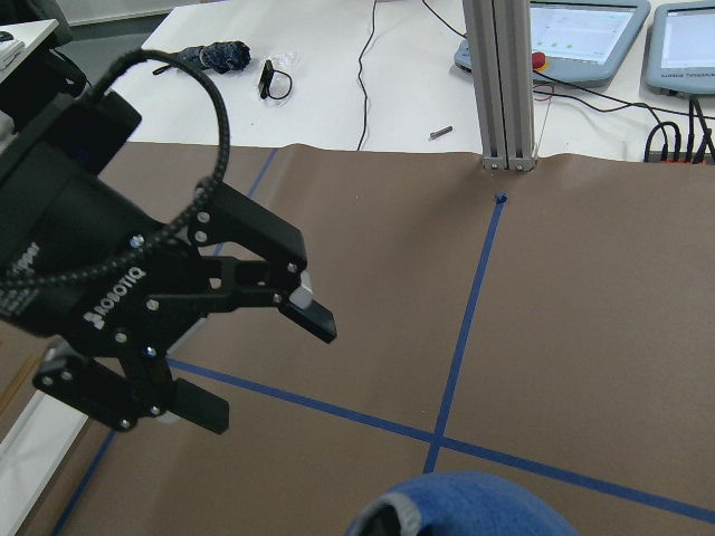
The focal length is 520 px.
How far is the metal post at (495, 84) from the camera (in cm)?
57.6
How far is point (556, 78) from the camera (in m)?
0.895
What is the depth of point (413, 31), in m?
1.161
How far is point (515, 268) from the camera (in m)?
0.623
